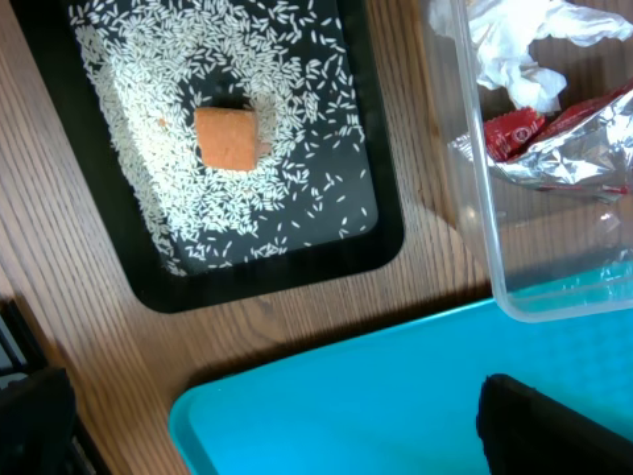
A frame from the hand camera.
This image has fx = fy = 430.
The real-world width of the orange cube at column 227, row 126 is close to 3.7 cm.
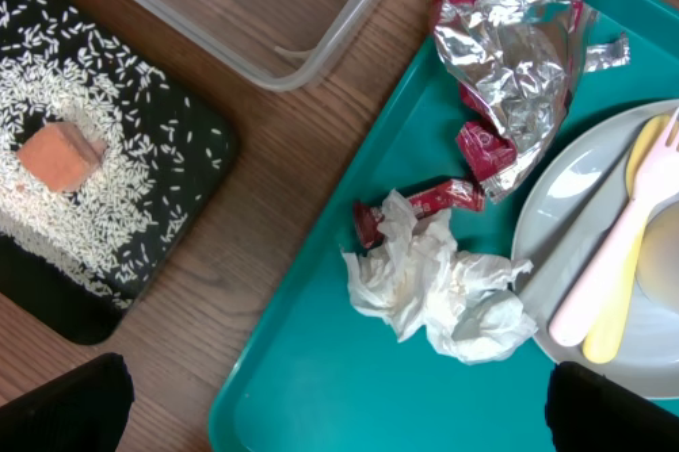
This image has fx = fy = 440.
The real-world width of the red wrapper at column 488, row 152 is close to 2.2 cm.
